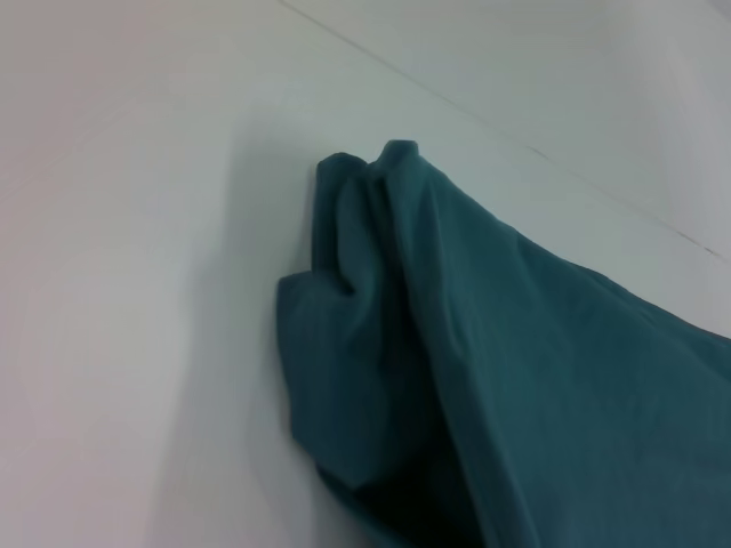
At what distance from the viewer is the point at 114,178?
0.238 m

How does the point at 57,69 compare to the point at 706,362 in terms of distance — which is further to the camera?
the point at 706,362

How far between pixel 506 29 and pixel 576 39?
0.109 m

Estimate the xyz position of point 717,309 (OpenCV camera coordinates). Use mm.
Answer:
(240, 21, 468)

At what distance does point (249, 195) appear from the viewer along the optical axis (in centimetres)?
27.0

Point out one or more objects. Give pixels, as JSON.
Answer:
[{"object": "shirt", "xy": [457, 378]}]

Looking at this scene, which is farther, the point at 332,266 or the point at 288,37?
the point at 288,37

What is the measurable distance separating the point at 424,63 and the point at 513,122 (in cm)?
7.0

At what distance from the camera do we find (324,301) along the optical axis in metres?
0.251

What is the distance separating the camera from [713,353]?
0.417m

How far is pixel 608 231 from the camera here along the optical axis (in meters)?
0.435

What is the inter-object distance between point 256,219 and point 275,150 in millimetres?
42

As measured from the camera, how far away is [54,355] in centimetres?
19.5

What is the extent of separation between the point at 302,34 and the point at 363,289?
162 millimetres

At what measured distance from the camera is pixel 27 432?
7.12 inches

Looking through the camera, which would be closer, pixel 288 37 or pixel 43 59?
pixel 43 59

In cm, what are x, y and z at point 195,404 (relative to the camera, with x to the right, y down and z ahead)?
(-4.9, 3.8, 21.1)

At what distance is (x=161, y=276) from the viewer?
0.746 feet
